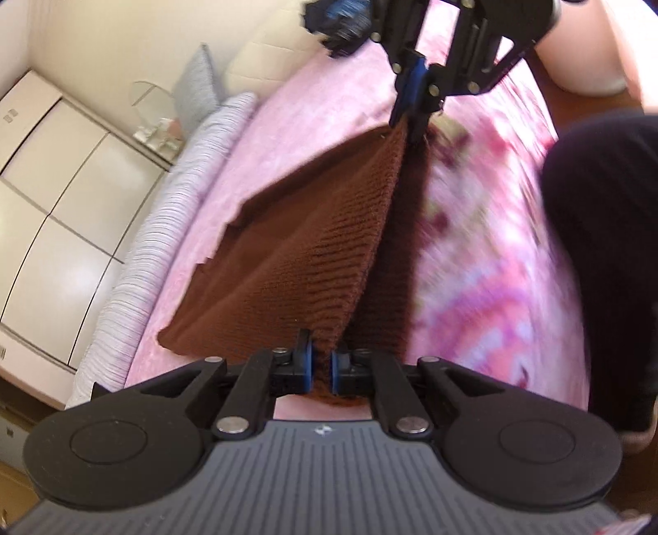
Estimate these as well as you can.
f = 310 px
For this photo, is the spot at x=439, y=322 or the striped grey bolster seen at x=164, y=230 closer to the camera?
Answer: the spot at x=439, y=322
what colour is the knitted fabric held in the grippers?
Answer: The knitted fabric is brown.
Give me the range from the camera to the pink floral bedspread seen at x=485, y=263. No need to be exact.
Answer: 14 cm
Quick sanity check: the spot at x=201, y=68 more than 78 cm out from the camera?
Answer: yes
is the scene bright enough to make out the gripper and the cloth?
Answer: Yes, the lighting is bright and both the gripper and the cloth are easy to see.
How far does the spot at x=450, y=396 lie from the point of view of this shot? No need to be exact.
Answer: 7 cm
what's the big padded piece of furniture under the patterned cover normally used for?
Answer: It's a bed, used for sleeping or resting.
